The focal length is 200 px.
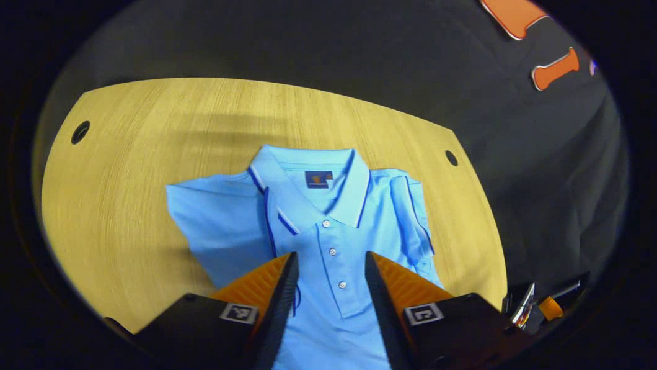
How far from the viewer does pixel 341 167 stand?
269 mm

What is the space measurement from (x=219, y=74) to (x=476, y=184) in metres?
0.662

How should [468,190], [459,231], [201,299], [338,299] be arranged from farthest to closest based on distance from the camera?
1. [468,190]
2. [459,231]
3. [338,299]
4. [201,299]

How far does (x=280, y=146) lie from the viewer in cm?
25.3

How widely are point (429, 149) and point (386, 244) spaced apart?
0.282 m

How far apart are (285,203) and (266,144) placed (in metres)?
0.095

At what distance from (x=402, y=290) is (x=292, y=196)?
164mm

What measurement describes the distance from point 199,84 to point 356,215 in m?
0.339

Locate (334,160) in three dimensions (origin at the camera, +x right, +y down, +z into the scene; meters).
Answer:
(0.008, -0.038, 0.270)

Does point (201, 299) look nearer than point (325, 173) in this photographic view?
Yes

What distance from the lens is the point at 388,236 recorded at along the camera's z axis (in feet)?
0.836

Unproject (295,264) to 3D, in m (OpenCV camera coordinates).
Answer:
(-0.025, 0.069, 0.139)

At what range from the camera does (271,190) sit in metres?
0.215

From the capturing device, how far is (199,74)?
22.2 centimetres

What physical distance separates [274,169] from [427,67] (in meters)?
0.325

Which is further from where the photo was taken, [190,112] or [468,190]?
[468,190]

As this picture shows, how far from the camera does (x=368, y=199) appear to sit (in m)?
0.266

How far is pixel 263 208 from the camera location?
0.207m

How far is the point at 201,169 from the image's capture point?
0.197m

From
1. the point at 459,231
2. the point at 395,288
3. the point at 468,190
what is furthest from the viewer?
the point at 468,190

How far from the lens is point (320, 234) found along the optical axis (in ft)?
0.723

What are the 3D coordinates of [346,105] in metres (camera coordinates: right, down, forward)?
(0.034, -0.169, 0.345)
